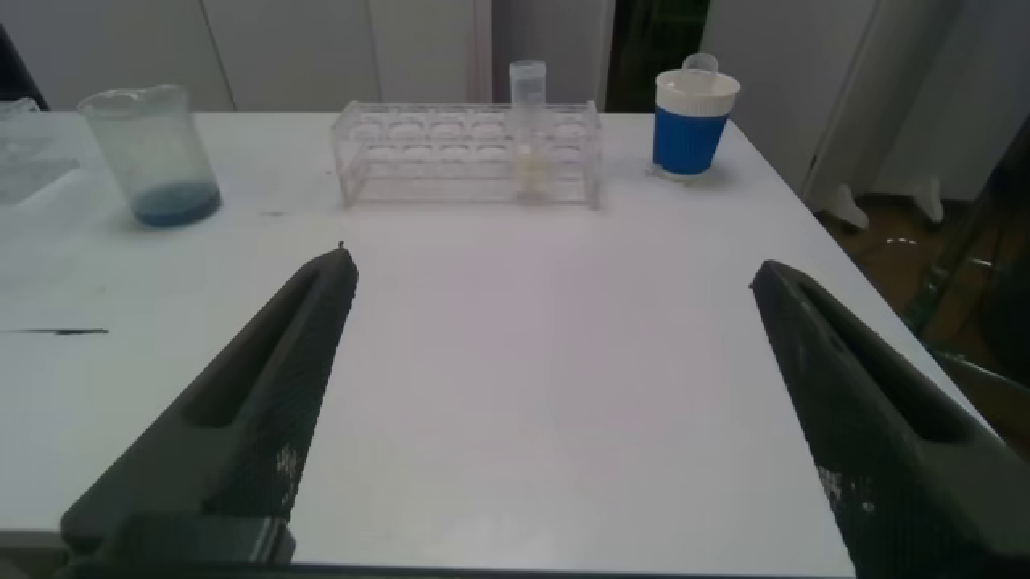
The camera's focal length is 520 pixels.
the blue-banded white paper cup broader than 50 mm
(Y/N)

Y

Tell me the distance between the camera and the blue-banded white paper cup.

474 mm

